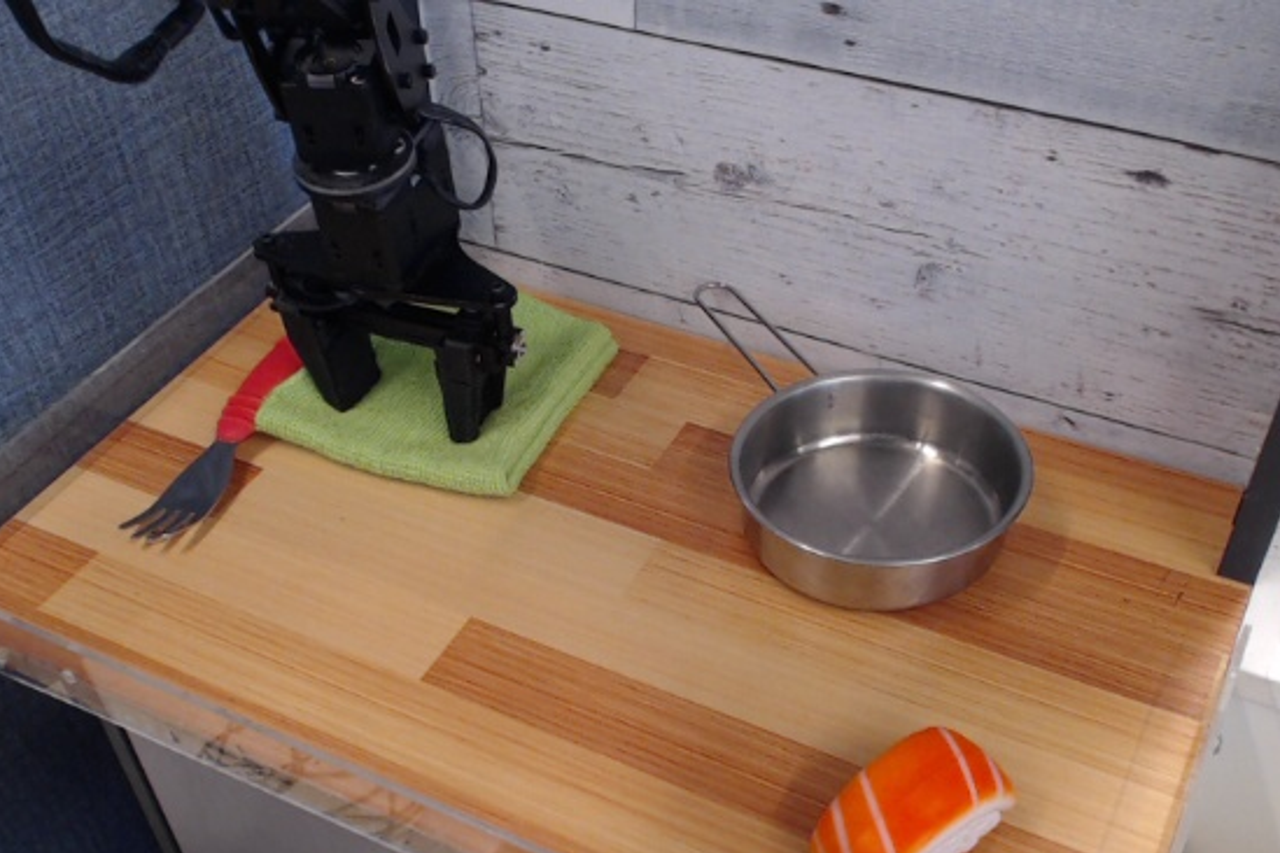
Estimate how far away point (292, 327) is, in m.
0.511
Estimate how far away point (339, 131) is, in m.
0.438
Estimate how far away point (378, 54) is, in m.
0.433
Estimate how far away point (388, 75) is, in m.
0.425
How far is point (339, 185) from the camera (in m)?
0.447
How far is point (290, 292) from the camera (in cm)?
50.8
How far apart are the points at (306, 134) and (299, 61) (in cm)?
2.1
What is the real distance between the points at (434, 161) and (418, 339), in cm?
6.2
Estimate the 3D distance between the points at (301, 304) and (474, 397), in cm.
7.0
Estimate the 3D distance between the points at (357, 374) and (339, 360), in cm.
1.6
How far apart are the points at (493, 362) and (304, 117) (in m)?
0.105
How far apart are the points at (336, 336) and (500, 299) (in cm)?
8.4
